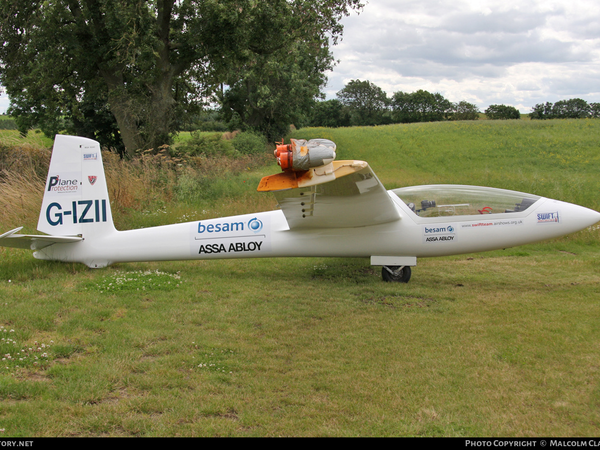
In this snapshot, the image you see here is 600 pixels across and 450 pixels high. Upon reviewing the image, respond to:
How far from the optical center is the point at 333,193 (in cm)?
673

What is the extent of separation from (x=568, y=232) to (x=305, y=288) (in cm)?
473

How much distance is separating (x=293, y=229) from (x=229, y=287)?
1.55 m

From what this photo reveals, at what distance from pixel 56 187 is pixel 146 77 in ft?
35.4

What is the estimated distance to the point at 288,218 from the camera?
7.34 metres

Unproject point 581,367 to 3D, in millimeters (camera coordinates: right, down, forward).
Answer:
(2836, 1439, 4217)

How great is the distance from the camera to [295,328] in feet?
18.1

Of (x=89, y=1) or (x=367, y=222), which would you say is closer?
(x=367, y=222)

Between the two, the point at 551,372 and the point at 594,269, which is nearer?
the point at 551,372

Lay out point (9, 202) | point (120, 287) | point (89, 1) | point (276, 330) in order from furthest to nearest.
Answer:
1. point (89, 1)
2. point (9, 202)
3. point (120, 287)
4. point (276, 330)

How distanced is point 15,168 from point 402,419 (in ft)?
43.7

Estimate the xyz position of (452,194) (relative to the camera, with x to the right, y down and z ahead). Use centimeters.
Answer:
(275, -55, 750)

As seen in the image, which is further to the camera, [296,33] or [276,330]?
[296,33]

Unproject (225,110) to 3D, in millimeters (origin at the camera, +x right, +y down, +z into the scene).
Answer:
(-6938, -10560, 38147)

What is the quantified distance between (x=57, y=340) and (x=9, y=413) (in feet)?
5.15

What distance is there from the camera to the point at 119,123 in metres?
17.8

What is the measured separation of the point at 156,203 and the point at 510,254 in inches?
372

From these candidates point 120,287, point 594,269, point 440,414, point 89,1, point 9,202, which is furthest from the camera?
point 89,1

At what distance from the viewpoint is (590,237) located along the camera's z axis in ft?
34.2

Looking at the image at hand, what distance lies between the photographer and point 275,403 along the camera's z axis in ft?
12.0

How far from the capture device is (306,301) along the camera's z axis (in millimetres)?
6658

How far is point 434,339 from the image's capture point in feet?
16.5

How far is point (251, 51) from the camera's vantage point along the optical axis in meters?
17.5
